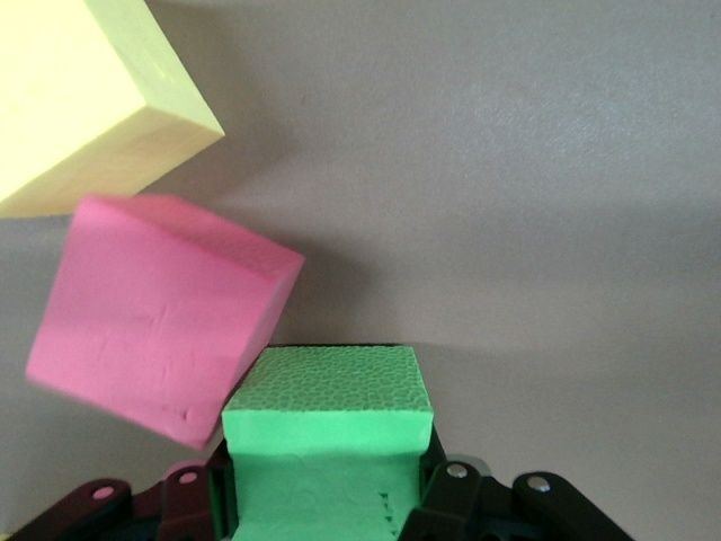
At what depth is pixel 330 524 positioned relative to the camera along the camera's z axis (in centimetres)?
12.2

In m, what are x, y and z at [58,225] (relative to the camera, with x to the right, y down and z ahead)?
(-0.129, -0.020, 0.182)

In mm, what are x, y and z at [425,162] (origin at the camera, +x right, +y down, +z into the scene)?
(25, -43, 173)

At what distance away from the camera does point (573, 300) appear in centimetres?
18.0

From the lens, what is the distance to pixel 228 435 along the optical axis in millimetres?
119

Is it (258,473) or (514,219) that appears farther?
(514,219)

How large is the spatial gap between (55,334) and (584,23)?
20.9 cm

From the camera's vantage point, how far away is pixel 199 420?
128 millimetres

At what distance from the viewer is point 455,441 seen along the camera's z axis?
0.633 ft

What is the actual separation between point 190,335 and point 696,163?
0.196 metres

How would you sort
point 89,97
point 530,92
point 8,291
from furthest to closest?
1. point 8,291
2. point 530,92
3. point 89,97

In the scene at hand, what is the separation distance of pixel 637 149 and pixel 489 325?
9.0 cm

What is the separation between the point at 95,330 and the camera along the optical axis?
0.124m

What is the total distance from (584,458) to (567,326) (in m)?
0.062

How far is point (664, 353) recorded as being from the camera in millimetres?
183

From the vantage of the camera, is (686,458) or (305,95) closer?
(305,95)

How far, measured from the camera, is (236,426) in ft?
0.388

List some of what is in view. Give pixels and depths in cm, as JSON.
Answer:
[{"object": "green block", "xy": [326, 445], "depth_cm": 11.8}, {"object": "red block", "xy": [163, 320], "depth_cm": 12.3}, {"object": "yellow block", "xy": [78, 102], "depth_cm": 11.3}]
